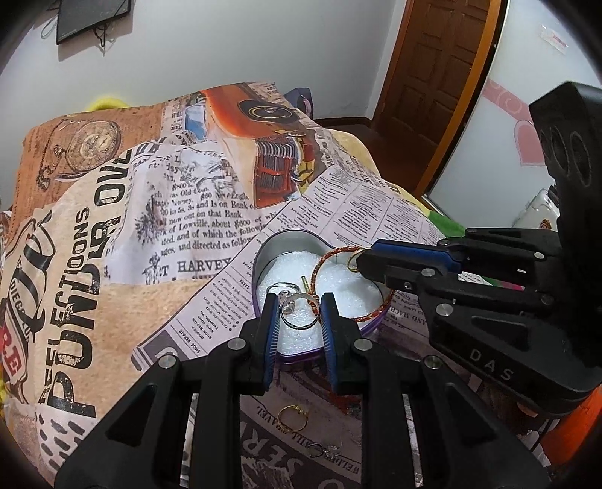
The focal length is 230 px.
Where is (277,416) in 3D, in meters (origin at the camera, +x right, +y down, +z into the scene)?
(-0.015, 0.107, 0.113)

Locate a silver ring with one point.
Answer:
[297, 312]

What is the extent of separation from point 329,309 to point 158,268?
0.15 m

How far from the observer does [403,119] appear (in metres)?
1.58

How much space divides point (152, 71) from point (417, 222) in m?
1.30

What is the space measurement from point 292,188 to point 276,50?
132.9cm

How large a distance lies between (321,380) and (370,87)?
86.13 inches

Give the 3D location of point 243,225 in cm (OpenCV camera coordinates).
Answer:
(-5.5, -1.7, 21.6)

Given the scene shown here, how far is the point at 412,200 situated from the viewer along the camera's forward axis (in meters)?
0.30

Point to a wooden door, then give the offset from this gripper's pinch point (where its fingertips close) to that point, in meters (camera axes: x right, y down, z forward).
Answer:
[433,75], offset (0.976, -1.271, 1.039)

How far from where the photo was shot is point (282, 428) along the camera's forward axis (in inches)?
4.21

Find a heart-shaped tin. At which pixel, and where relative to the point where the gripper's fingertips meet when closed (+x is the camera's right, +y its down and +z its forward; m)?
(271, 245), offset (-0.023, -0.033, 0.043)

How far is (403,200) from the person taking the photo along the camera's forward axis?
273 mm

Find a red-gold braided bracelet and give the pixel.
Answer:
(339, 256)

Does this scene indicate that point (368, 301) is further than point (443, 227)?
No

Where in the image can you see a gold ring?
[292,418]

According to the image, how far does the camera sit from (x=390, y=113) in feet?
5.46

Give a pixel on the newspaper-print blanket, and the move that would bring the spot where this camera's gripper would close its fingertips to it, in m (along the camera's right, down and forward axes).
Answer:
(113, 263), offset (-0.152, -0.017, 0.010)

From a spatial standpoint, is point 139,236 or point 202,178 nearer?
point 139,236

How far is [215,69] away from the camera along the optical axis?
0.93 meters

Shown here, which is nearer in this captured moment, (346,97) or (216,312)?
(216,312)

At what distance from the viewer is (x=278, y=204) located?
23.9 cm

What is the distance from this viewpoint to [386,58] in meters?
1.40
